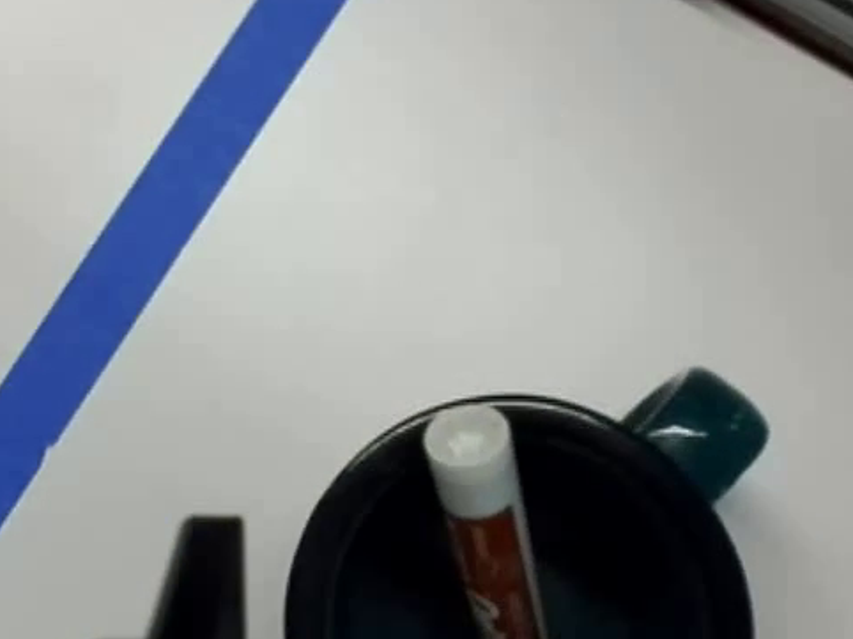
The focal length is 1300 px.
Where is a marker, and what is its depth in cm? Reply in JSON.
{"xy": [471, 443], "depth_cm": 27.6}
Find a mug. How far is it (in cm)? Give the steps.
Location: (653, 455)
Opposite edges: (286, 588), (751, 618)
Size in pixels = sqrt((751 - 286)**2 + (618 - 588)**2) = 466 px
Physical size ~ 10.1 cm
Distance from the camera = focal length * physical size / size in pixels = 1300 * 10.1 / 466 = 28.2 cm
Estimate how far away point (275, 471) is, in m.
0.38
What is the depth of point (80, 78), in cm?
39.5
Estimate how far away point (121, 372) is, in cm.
38.6
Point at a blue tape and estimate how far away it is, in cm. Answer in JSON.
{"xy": [78, 337], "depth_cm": 38.7}
